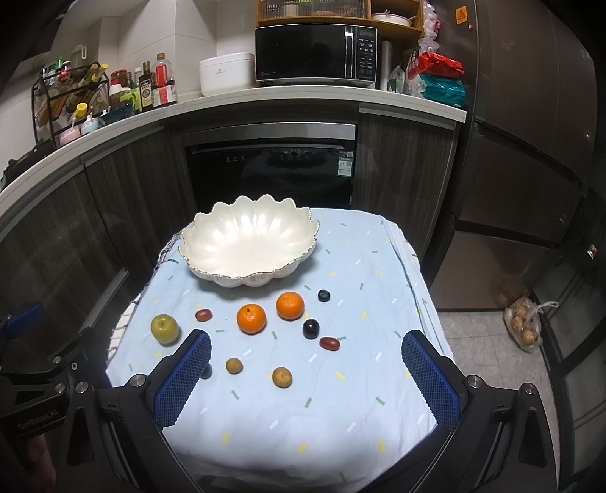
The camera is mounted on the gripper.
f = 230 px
### Which of pixel (x=483, y=134) and pixel (x=225, y=108) is at the greater distance from the camera?
pixel (x=225, y=108)

### Calculate the distance from pixel (x=483, y=134) to pixel (x=478, y=204). (Unit: cm)
23.2cm

### Can you tell me which is farther away, pixel (x=478, y=204) or pixel (x=237, y=286)?
pixel (x=478, y=204)

### I want to know how far pixel (x=366, y=438) is from the camera. (Unit: cm)
21.7cm

### camera distance: pixel (x=116, y=330) less than pixel (x=233, y=387)? True or false?
false

### Roughly how far is pixel (x=225, y=108) from pixel (x=366, y=438) in the actual scene? (Unit: cm)
84.8cm

